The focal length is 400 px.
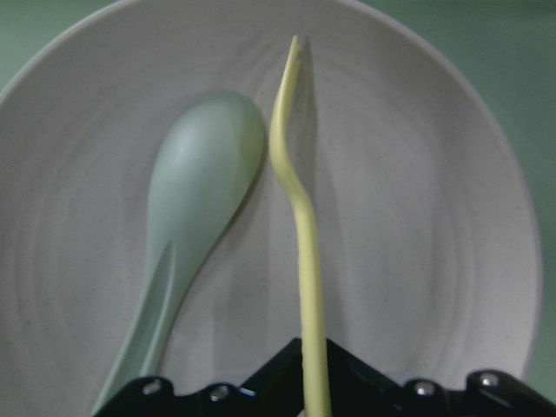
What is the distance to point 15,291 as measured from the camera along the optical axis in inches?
5.74

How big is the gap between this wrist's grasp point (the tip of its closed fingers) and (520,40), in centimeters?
15.2

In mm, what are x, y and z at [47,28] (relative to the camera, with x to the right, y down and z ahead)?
(-94, -73, 162)

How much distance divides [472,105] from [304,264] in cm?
7.8

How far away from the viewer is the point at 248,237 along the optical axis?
15.8 centimetres

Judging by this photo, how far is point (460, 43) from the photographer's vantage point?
16.2 cm

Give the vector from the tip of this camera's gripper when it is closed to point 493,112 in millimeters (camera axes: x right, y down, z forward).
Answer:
(74, -97, 2)

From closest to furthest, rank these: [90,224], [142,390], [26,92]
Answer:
[142,390] < [26,92] < [90,224]

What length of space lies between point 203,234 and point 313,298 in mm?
45

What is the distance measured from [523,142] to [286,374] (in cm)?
13.1

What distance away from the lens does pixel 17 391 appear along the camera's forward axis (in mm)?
142

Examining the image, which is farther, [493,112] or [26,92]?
[493,112]

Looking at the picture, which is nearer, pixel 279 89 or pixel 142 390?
pixel 142 390

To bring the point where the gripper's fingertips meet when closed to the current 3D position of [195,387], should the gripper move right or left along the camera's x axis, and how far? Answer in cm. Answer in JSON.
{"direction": "left", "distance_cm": 4.5}

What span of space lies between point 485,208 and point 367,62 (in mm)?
67

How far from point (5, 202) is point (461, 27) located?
185 millimetres

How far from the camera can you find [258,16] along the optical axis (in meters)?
0.139

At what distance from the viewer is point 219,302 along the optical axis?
6.20 inches

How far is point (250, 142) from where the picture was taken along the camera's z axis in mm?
148

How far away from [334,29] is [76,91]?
9.2cm

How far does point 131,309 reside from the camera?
0.155 m

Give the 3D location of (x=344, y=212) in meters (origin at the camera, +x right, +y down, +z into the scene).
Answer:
(0.025, 0.001, 0.158)

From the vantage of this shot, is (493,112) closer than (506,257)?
No

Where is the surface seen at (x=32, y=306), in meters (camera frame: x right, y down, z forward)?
(-0.091, 0.036, 0.148)

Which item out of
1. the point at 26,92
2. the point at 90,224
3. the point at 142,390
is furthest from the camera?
the point at 90,224

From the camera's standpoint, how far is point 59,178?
0.148 m
